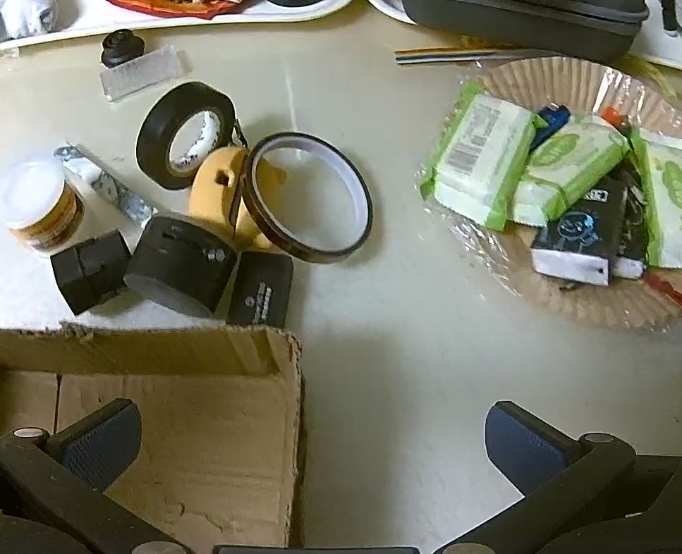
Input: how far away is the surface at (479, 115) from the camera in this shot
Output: 13.2 in
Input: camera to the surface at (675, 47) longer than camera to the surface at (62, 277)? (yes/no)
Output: Yes
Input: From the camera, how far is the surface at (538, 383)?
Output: 11.9 in
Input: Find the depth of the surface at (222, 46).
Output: 16.4 in
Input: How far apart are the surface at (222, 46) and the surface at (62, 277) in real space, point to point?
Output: 9.8 in
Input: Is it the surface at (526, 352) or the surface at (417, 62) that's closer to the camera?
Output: The surface at (526, 352)
